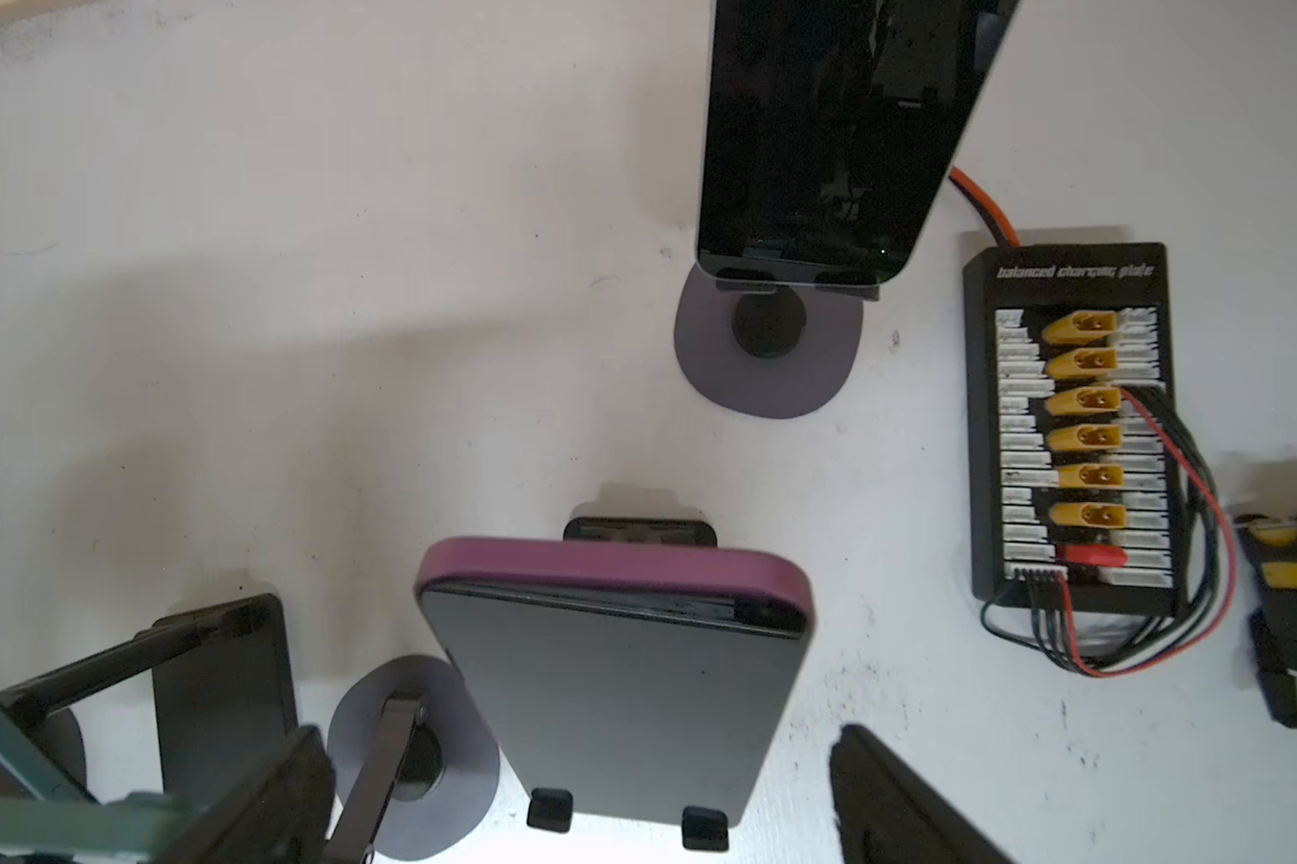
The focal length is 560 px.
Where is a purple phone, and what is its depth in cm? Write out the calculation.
Location: (624, 655)
Endpoints: (461, 673), (790, 690)
Span in the image = sqrt((790 - 461)^2 + (690 - 673)^2) = 329 px
True span ≈ 6.8 cm
Distance = focal length * true span / span in the image = 560 * 6.8 / 329 = 11.6 cm
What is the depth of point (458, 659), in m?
0.117
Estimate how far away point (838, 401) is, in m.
0.252
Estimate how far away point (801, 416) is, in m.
0.254
